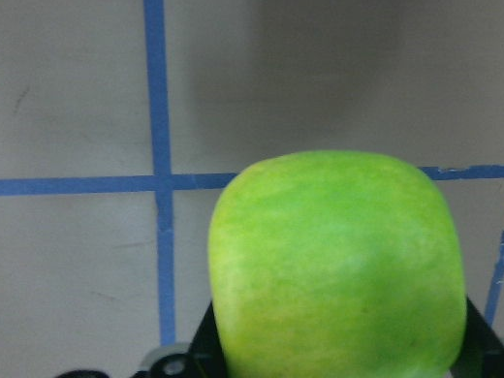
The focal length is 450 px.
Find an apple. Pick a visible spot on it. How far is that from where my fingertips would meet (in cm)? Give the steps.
Where the fingertips would meet: pixel (335, 308), depth ≈ 16.0 cm
Apple: pixel (335, 261), depth ≈ 11.2 cm
Forward = object depth - fingertip depth = 11.2 - 16.0 = -4.8 cm
Right of the fingertips ≈ -0.4 cm
Down from the fingertips ≈ -2.9 cm
Total distance = sqrt(forward^2 + right^2 + down^2) = sqrt((-4.8)^2 + (-0.4)^2 + (-2.9)^2) = 5.6 cm
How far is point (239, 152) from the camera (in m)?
0.269
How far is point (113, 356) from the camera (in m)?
0.298
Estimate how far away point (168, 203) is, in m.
0.270
